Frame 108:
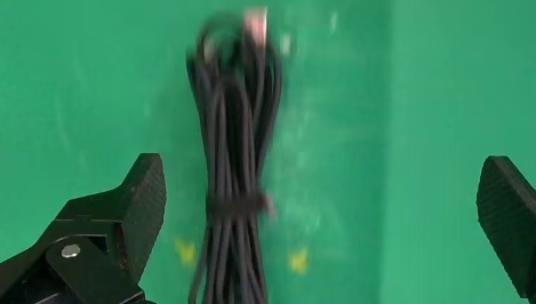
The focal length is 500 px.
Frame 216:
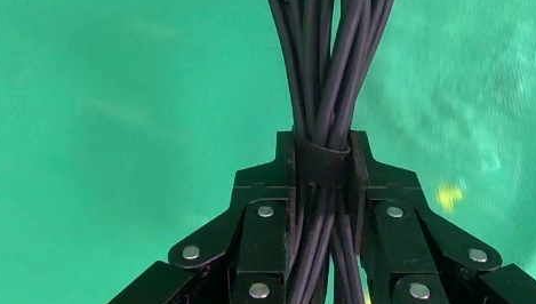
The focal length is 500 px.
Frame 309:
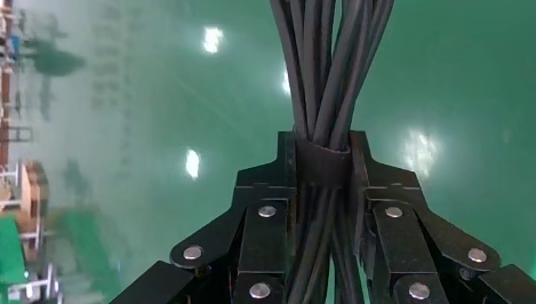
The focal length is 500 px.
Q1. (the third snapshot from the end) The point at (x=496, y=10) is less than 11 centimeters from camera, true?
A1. Nope

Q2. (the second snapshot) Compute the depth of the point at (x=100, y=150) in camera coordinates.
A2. 22.5 centimeters

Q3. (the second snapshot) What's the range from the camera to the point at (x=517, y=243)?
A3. 21.2 centimeters

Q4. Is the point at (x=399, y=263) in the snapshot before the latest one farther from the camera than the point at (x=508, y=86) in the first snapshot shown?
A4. Nope

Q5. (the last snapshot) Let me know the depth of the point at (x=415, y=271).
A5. 10.1 centimeters

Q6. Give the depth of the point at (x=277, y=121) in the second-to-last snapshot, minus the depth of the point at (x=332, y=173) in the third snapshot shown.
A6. 6.2 centimeters

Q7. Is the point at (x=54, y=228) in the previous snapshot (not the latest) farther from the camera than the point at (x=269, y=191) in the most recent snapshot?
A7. Yep

